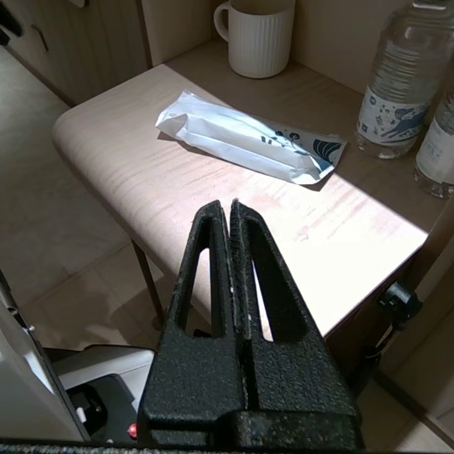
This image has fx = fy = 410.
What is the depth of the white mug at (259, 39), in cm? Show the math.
True span: about 9.9 cm
Opposite edges: (224, 39), (291, 39)
Span in pixels = 291 - 224 = 67 px
Depth = focal length * true span / span in pixels = 410 * 9.9 / 67 = 60.6 cm
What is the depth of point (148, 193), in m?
0.492
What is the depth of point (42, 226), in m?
1.671
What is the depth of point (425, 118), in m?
0.443
